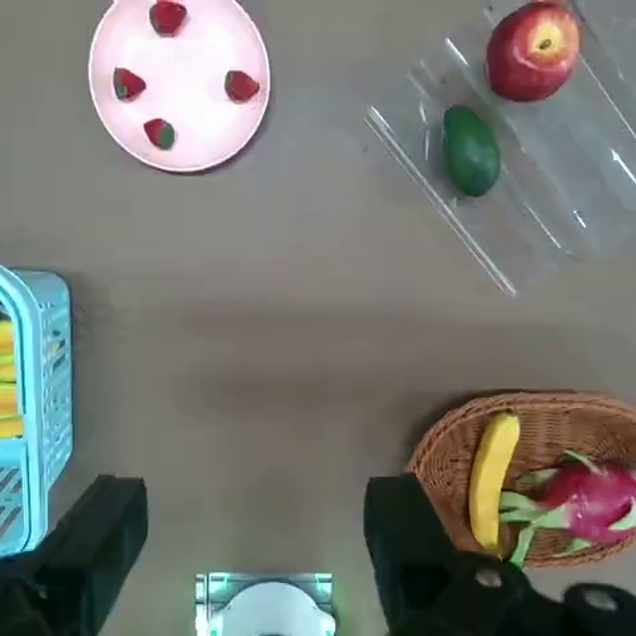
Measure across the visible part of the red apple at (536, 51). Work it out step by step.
True size: about 7.6 cm
Edge pixels: (486, 51), (578, 51)
Size in the image = 578 - 486 = 92 px
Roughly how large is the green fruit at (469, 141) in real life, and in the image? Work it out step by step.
True size: about 9.4 cm
Edge pixels: (466, 107), (476, 196)
Size in the image = sqrt((476 - 466)^2 + (196 - 107)^2) = 90 px
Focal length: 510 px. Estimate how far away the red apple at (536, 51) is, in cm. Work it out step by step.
Depth = focal length * true size / size in the image = 510 * 7.6 / 92 = 42.1 cm
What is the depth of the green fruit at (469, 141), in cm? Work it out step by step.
Depth = focal length * true size / size in the image = 510 * 9.4 / 90 = 53.3 cm
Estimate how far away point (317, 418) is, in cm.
68.4
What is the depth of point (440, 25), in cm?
57.6
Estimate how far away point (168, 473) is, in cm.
69.5
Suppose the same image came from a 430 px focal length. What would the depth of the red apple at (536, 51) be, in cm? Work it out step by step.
Depth = focal length * true size / size in the image = 430 * 7.6 / 92 = 35.5 cm
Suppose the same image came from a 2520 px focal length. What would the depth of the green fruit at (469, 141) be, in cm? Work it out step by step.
Depth = focal length * true size / size in the image = 2520 * 9.4 / 90 = 263.2 cm
